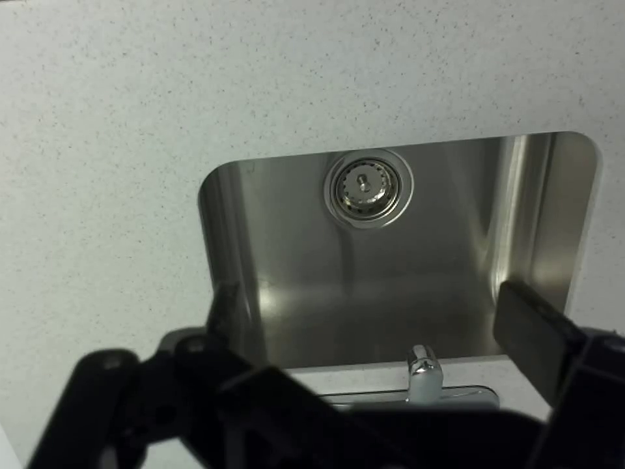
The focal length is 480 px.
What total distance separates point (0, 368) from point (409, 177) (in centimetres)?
55.9

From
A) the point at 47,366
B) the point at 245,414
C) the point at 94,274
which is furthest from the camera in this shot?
the point at 47,366

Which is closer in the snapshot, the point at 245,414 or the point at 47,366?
the point at 245,414

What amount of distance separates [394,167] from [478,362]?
0.26 m

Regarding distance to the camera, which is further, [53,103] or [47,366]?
[47,366]

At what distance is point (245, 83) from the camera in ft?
1.33

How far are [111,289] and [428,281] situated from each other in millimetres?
426

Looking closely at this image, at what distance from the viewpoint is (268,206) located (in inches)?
24.90

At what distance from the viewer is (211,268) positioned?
504 millimetres

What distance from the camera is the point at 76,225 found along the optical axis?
1.519 ft

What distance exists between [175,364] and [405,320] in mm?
607

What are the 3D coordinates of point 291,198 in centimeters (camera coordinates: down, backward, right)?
(-4.8, -63.4, -2.8)

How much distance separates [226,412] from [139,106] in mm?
375

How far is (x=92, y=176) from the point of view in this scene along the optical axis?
0.44 metres

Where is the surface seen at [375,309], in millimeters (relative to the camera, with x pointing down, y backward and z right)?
(108, -693, 90)

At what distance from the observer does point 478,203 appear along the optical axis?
640 mm

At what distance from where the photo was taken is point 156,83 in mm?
402

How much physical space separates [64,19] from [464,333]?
1.888 ft

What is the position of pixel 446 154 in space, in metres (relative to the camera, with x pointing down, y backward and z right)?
(-0.101, -0.615, 0.166)

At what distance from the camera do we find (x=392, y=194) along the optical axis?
647 millimetres

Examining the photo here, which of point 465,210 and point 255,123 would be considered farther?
point 465,210

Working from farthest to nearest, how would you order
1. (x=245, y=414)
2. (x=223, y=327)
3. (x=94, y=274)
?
1. (x=94, y=274)
2. (x=223, y=327)
3. (x=245, y=414)

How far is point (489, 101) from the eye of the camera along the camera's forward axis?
427 millimetres
